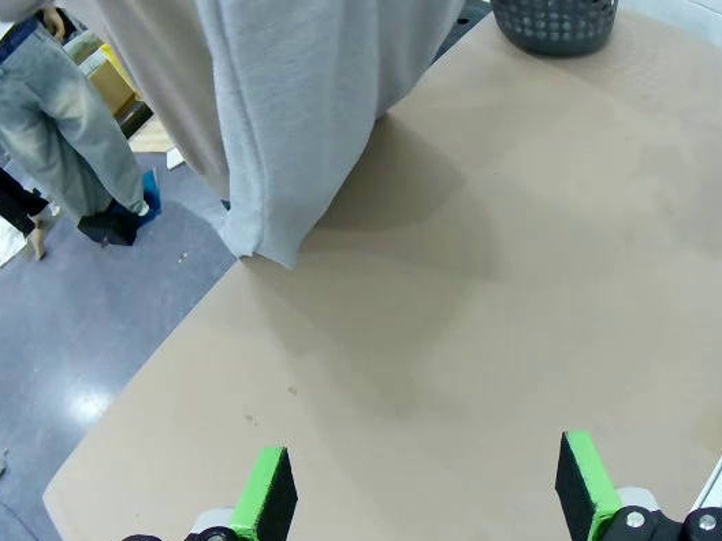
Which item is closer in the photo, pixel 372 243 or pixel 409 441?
pixel 409 441

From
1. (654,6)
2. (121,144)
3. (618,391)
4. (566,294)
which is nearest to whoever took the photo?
(618,391)

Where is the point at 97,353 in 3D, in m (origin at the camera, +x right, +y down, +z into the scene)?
(-1.004, 0.306, 1.689)

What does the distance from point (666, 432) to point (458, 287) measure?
0.266m

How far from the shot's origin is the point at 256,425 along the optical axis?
50.7cm

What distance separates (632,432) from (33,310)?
7.586 ft

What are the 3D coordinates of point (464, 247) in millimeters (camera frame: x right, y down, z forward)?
(115, -26, 546)

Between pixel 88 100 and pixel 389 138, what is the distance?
1.527 m

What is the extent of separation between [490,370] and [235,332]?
293mm

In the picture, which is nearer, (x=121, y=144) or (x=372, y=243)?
(x=372, y=243)

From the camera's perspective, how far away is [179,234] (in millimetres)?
1880

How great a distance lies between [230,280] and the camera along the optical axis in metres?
0.608

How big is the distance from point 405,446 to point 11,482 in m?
1.908

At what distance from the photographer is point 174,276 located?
5.831 feet

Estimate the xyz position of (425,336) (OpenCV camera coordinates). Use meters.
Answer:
(0.067, 0.069, 0.508)

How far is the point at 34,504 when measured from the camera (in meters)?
1.427

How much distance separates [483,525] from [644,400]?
19.6 cm

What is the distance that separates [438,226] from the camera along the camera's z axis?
0.568 meters

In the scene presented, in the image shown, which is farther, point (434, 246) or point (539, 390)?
point (434, 246)

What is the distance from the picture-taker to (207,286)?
1714 millimetres

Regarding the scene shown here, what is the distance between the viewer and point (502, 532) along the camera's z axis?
39.3cm

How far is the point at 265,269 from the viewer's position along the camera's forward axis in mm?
603

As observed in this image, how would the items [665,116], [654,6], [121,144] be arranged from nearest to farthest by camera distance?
[665,116]
[654,6]
[121,144]
